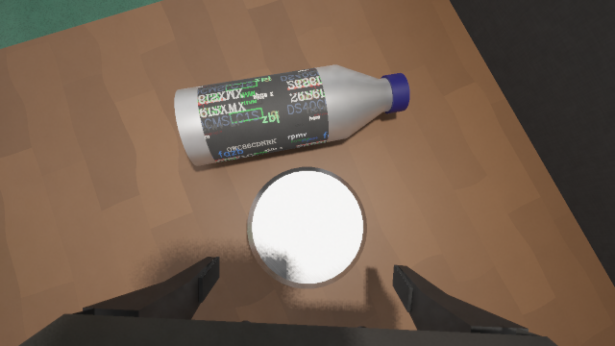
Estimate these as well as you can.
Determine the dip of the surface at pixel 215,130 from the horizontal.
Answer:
about 31°
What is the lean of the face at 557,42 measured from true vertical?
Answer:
about 0°
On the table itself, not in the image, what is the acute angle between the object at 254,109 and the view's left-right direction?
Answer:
about 12°
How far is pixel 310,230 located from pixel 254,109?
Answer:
about 9 cm
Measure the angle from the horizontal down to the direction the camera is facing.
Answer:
about 78°
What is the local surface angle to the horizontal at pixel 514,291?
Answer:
about 0°
